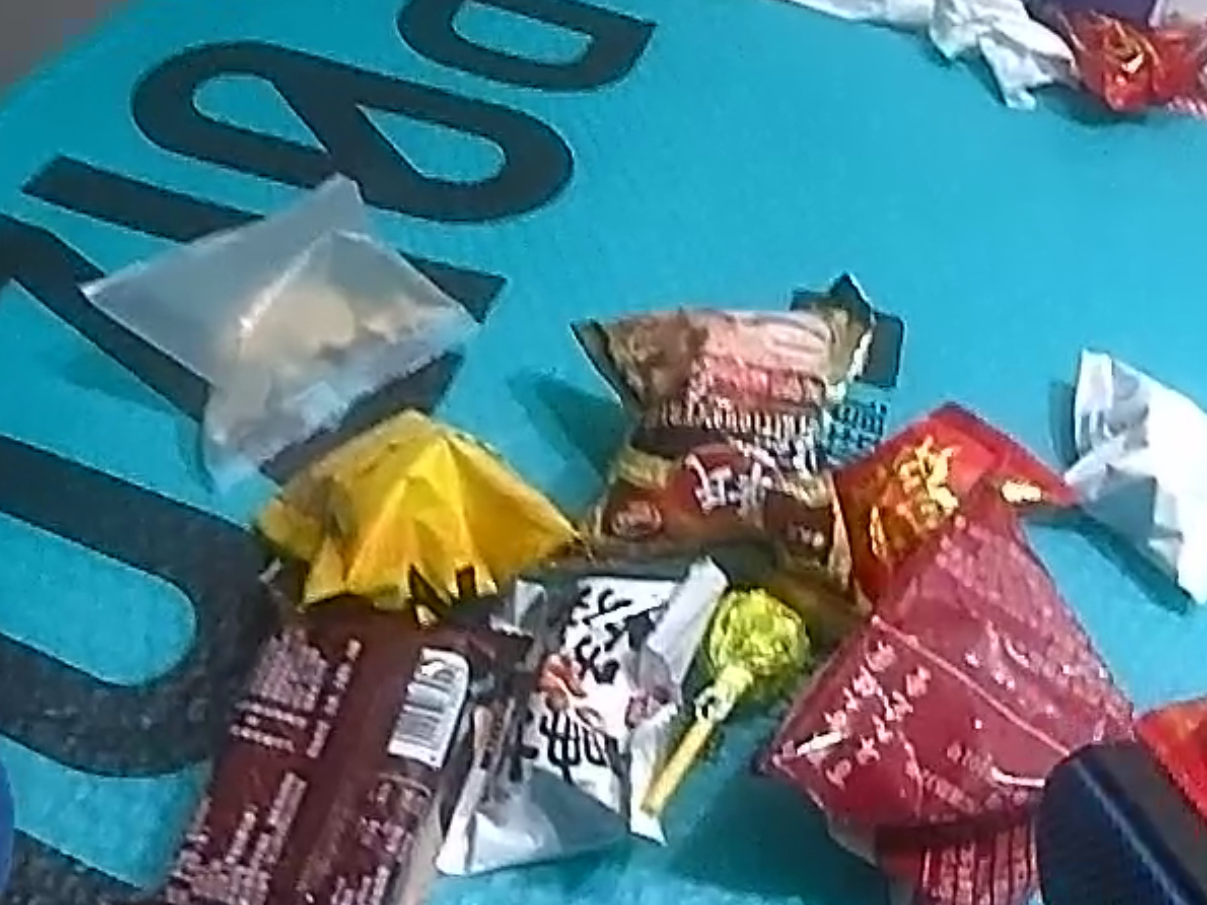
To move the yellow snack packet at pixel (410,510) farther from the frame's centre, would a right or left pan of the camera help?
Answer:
right
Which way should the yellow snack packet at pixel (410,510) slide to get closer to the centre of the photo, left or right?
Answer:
right
